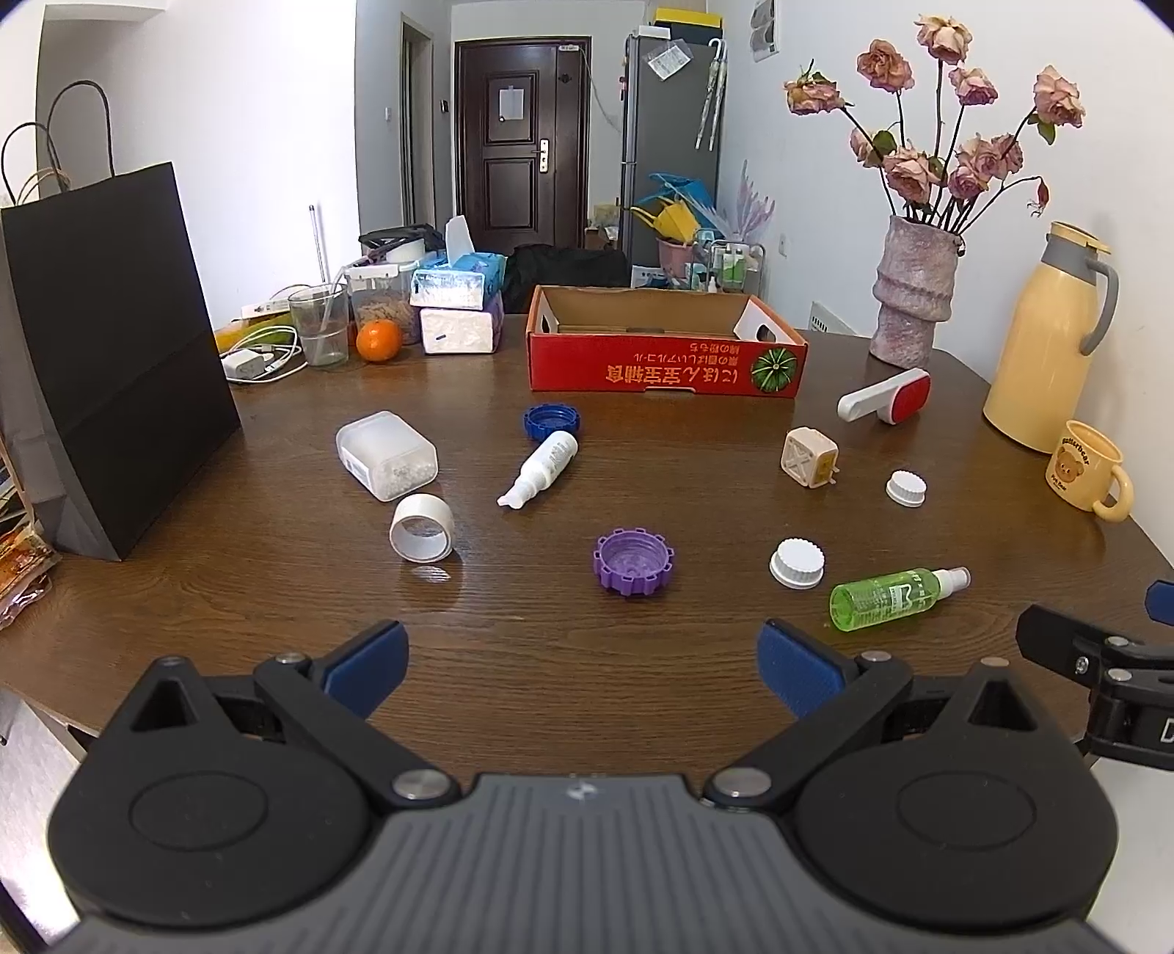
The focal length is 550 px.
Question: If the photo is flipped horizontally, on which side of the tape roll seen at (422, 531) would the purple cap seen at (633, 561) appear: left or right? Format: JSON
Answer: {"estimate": "left"}

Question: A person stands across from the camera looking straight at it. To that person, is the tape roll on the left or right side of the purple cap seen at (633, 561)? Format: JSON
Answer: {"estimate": "right"}

